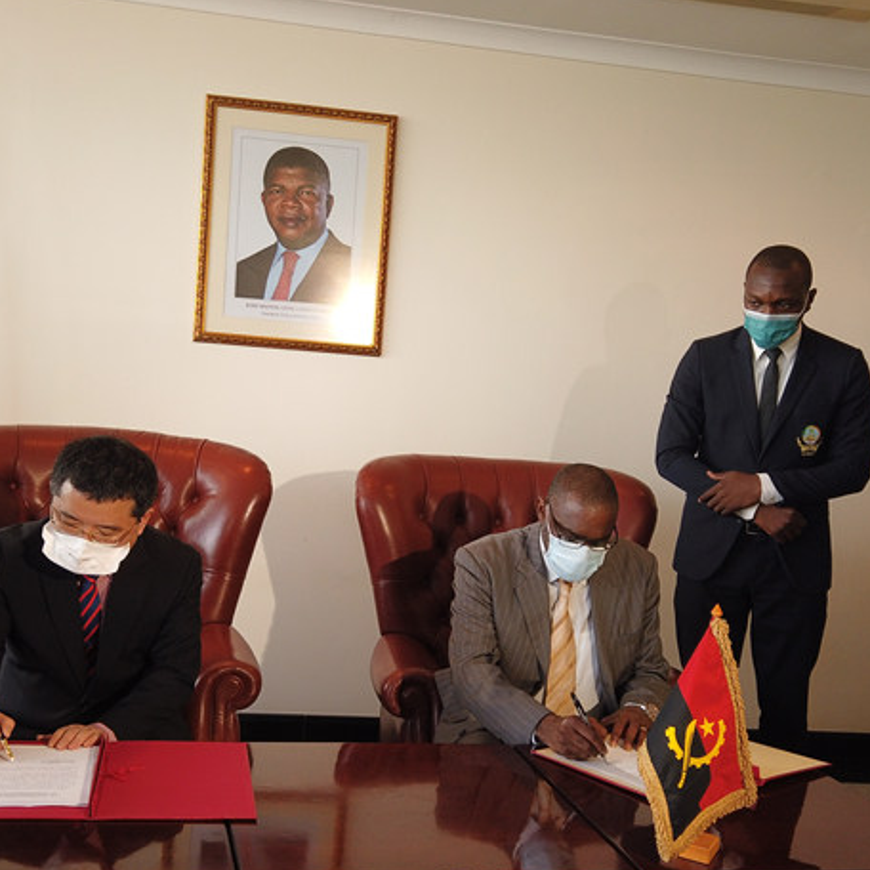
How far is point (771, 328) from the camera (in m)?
2.835
